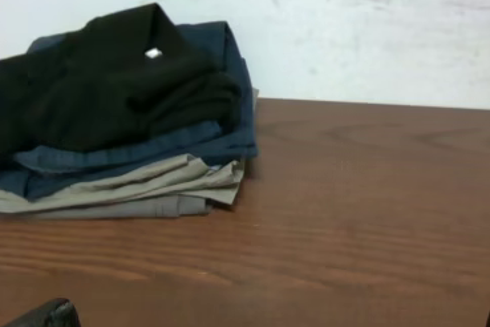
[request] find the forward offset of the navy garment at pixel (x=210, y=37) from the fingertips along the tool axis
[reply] about 17 inches
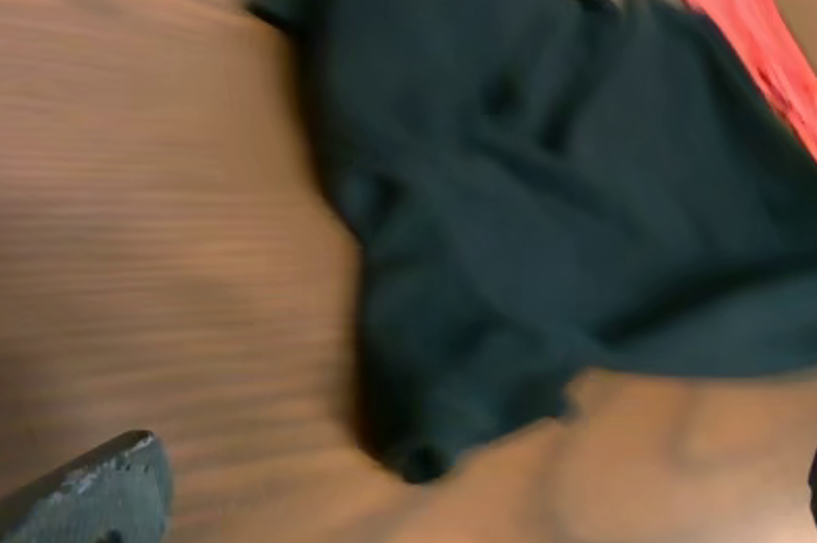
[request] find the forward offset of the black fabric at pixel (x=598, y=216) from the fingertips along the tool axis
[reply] about 10 inches
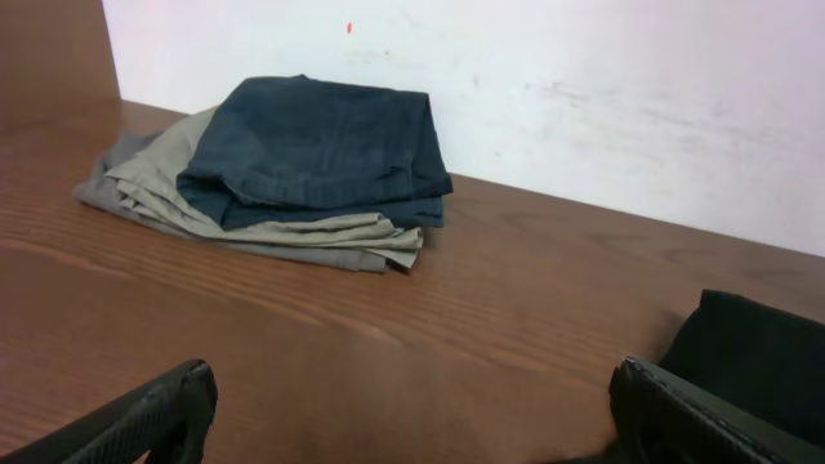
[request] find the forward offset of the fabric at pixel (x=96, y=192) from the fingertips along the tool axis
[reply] about 11 inches
